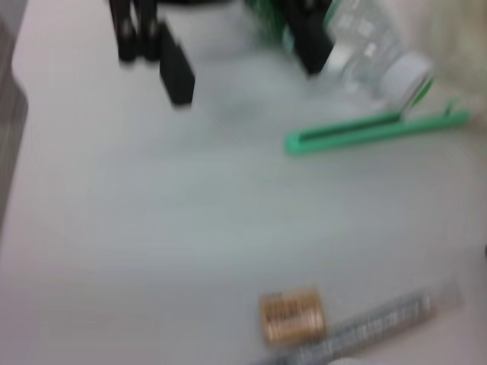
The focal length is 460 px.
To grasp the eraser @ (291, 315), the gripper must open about 3 centimeters.
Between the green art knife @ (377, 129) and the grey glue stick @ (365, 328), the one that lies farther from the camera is the green art knife.
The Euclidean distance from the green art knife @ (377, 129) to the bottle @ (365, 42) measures 6 centimeters.
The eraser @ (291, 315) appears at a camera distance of 24 centimeters.
